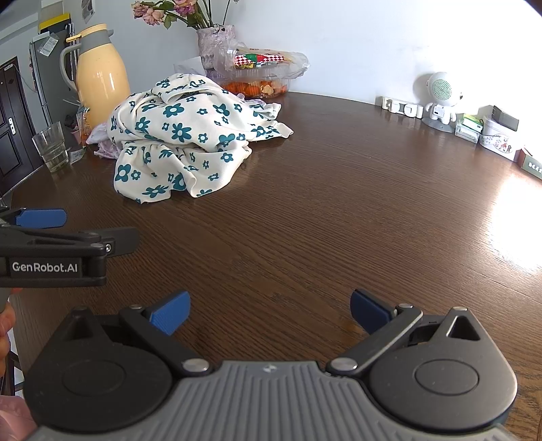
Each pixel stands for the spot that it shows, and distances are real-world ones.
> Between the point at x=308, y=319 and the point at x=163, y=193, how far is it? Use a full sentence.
The distance of the point at x=163, y=193 from the point at x=308, y=319 is about 22.5 cm.
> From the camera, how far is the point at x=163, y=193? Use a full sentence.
Looking through the camera, the point at x=163, y=193 is about 28.3 cm away.
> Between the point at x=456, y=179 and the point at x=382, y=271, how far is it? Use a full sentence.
The point at x=382, y=271 and the point at x=456, y=179 sit about 23.7 cm from each other.
